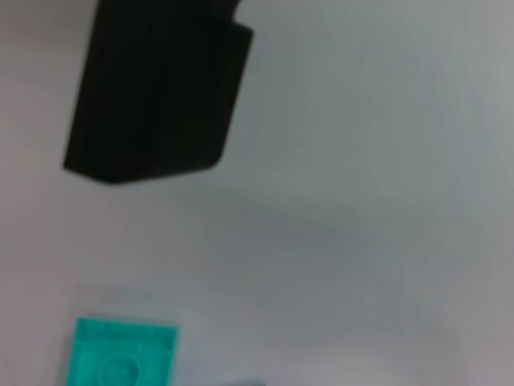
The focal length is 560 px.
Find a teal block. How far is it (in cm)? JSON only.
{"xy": [114, 353], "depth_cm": 17.9}
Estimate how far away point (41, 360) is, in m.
0.18
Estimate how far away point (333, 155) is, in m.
0.21
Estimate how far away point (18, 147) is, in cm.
20.2
